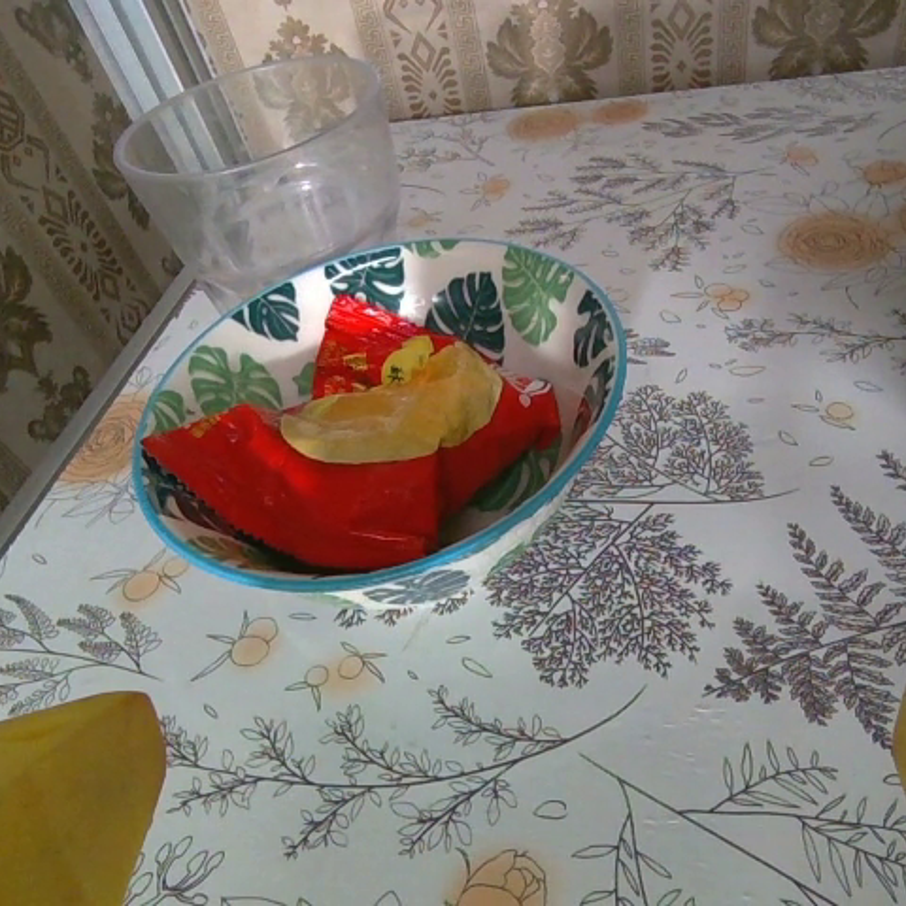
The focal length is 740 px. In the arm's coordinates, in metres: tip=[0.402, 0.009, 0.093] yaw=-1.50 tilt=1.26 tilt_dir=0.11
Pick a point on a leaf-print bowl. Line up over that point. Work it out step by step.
Leaf-print bowl: pixel (595, 369)
Going straight down, the gripper lands at: (584, 896)
Error right in the image ≈ 0.015 m
Error up in the image ≈ 0.100 m
Image right, in the arm's axes = (cos(yaw), sin(yaw)) = (cos(-1.50), sin(-1.50)) = (0.071, -0.997)
Image up, in the arm's axes = (-sin(yaw), cos(yaw)) = (0.997, 0.071)
Move = error right × image right + error up × image up = 0.015 × (0.071, -0.997) + 0.100 × (0.997, 0.071) = (0.101, -0.008) m
New position = tip + move = (0.402, 0.009) + (0.101, -0.008) = (0.503, 0.001) m
Distance to move = √(0.101² + (-0.008)²) = 0.101 m
Already lined up (within 0.02 m)? 0.101 ≥ 0.02, so no
